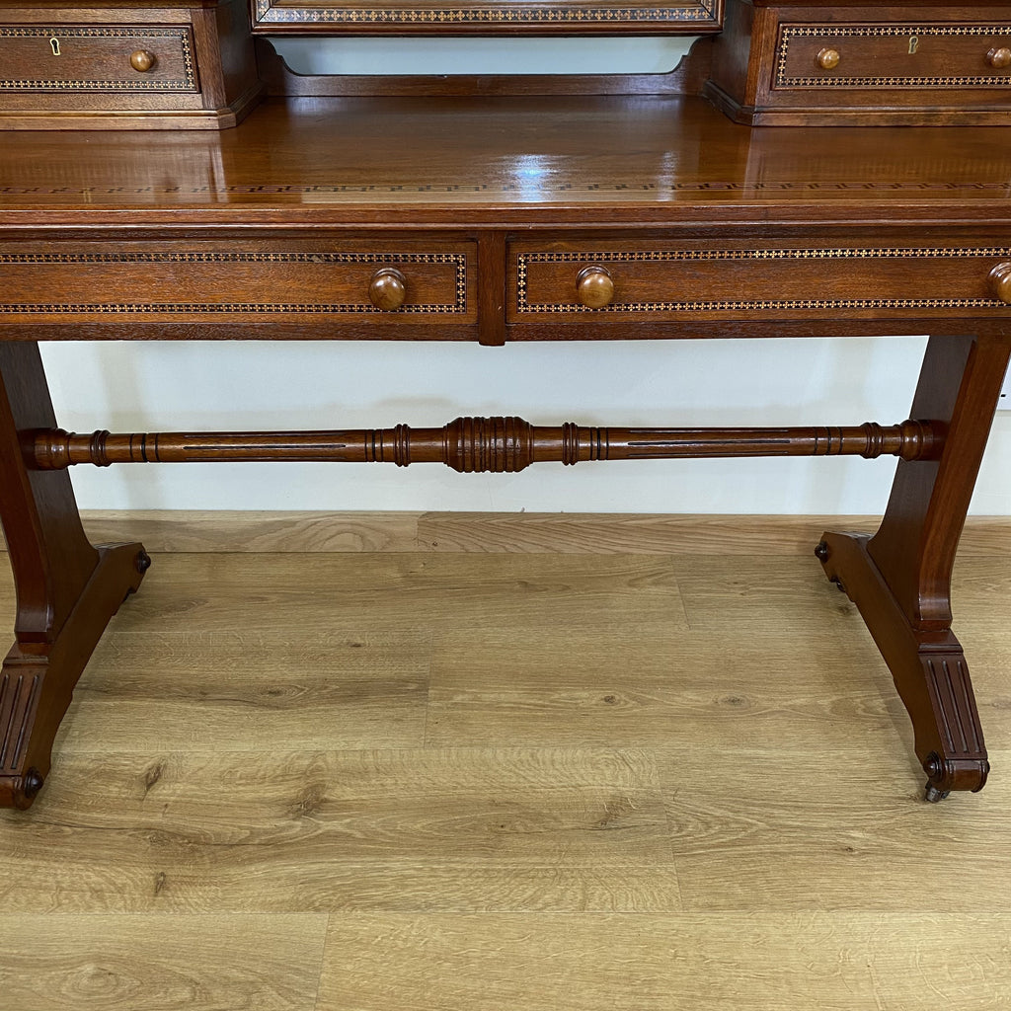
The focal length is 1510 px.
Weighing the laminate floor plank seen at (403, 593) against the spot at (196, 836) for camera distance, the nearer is the spot at (196, 836).
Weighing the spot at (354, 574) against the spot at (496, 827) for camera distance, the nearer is the spot at (496, 827).
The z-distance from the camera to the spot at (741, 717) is 1.51 metres.
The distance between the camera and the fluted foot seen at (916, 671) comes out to 1.47 metres.
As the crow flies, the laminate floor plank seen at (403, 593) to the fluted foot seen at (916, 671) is 0.57 metres.
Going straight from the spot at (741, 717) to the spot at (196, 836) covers 0.54 metres.
